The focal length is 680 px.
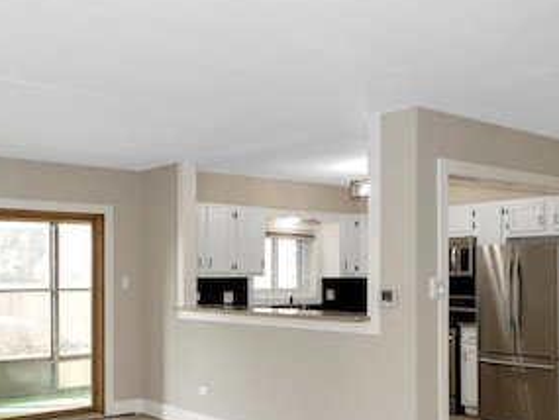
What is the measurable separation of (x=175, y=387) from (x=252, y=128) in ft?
8.83

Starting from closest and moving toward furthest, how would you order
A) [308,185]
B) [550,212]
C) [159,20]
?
[159,20] → [550,212] → [308,185]

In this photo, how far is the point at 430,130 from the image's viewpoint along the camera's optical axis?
4.82m

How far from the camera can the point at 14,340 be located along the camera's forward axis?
600cm

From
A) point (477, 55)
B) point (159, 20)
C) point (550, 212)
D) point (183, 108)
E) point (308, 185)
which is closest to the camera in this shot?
point (159, 20)

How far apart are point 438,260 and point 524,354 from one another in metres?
2.29

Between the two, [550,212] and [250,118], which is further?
[550,212]

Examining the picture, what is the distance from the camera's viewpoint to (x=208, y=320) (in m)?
6.11

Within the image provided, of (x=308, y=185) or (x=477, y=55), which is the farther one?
(x=308, y=185)

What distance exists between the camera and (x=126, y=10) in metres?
2.85

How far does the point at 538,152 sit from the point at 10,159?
14.4 ft

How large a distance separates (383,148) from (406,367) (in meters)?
1.48

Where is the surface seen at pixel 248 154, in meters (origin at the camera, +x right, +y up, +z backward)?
(-0.31, 0.50, -6.30)

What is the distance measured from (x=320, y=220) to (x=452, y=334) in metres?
2.08

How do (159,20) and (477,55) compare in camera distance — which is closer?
(159,20)

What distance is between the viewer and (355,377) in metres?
4.88

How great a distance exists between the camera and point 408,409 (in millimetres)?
4555

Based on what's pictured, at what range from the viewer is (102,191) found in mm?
6592

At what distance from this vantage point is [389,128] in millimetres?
4863

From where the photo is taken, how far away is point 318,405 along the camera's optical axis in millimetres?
5078

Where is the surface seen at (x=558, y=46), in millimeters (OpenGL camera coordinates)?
(1291, 763, -3654)

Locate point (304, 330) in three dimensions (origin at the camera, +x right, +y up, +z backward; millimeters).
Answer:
(182, -928, -5253)

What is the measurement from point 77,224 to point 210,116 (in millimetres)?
2450
